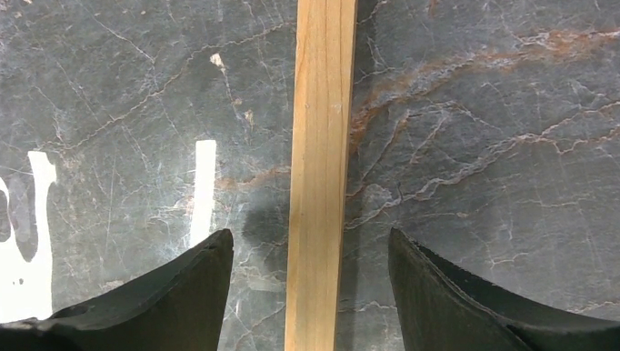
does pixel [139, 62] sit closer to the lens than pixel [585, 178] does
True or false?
False.
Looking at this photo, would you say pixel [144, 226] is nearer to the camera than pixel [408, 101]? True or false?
False.
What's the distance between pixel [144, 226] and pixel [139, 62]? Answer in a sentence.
The direct distance between pixel [144, 226] and pixel [139, 62] works out to 6.8 centimetres.
